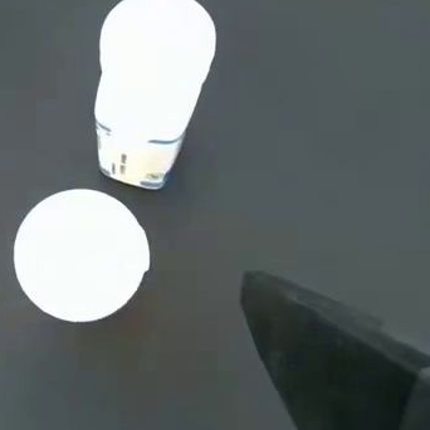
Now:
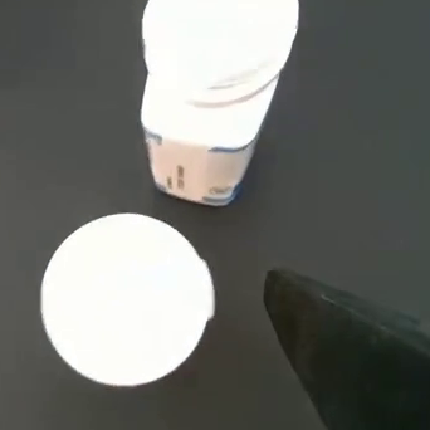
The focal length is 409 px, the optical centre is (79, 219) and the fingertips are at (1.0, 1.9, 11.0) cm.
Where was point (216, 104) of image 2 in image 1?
[156, 103]
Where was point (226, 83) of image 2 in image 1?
[165, 89]
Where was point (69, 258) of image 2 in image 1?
[40, 227]
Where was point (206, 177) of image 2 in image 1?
[144, 164]
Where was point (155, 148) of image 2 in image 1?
[104, 138]
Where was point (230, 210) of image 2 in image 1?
[164, 194]
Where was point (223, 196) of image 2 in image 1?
[156, 181]
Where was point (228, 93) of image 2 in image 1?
[165, 95]
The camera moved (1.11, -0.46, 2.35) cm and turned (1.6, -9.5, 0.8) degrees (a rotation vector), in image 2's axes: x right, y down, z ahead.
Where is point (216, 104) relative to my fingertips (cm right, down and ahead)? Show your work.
In image 1: (156, 103)
Lens distortion: small, but the parallax is too slight for a reliable depth
Depth by eye ≈ 11.0 cm
Right of the camera = (x − centre x) × depth ÷ focal length = (216 − 79) × 11.0 ÷ 409 = 3.7 cm
Down from the camera = (y − centre y) × depth ÷ focal length = (104 − 219) × 11.0 ÷ 409 = -3.1 cm
From the fingertips = (right, down, depth) − fingertips = (3.7, -3.1, 11.0) − (1.0, 1.9, 11.0) = (2.7, -5.0, 0.0) cm
Between the fingers? no
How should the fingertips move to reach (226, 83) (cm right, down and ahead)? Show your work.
In image 1: (165, 89)
Lens distortion: small
Corrected for the turn = (165, 89) rotated by (-1.6, 9.5, -0.8) degrees = (236, 94)
Shift in y = 94 − 83 = 11 px
Pixels from centre = 94 − 219 = -125 px
Depth = (focal length × move down − pixels from centre × move ahead) ÷ shift = (409 × (-0.46) − (-125) × 2.35) ÷ 11 = (-188.14 − (-293.75)) ÷ 11 = 105.61 ÷ 11 = 9.6 cm
Right of the camera = (x − centre x) × depth ÷ focal length = (226 − 79) × 9.6 ÷ 409 = 3.5 cm
Down from the camera = (y − centre y) × depth ÷ focal length = (83 − 219) × 9.6 ÷ 409 = -3.2 cm
From the fingertips = (right, down, depth) − fingertips = (3.5, -3.2, 9.6) − (1.0, 1.9, 11.0) = (2.5, -5.1, -1.4) cm
Between the fingers? no
